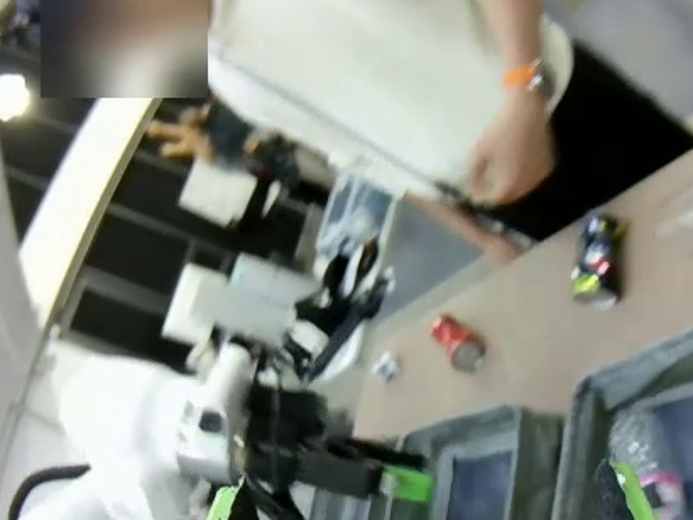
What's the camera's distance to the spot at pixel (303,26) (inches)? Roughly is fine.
31
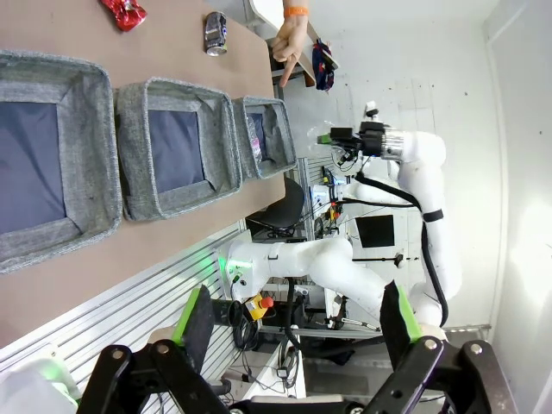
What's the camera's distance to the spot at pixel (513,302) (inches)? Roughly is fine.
106
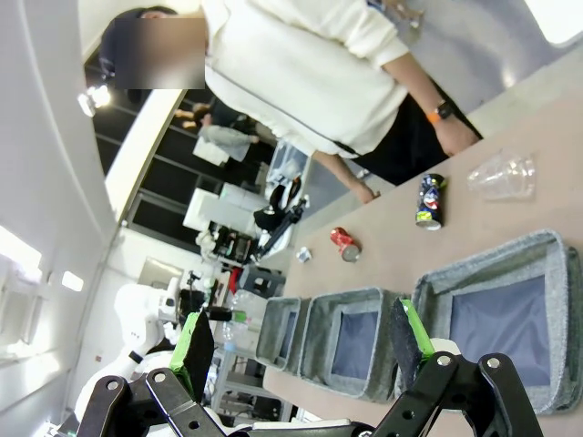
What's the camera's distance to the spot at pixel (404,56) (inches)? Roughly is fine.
25
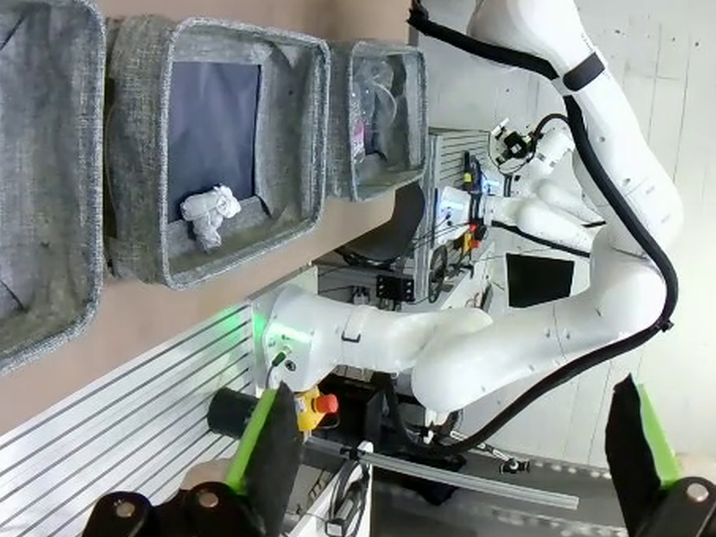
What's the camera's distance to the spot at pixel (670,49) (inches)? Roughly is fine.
113
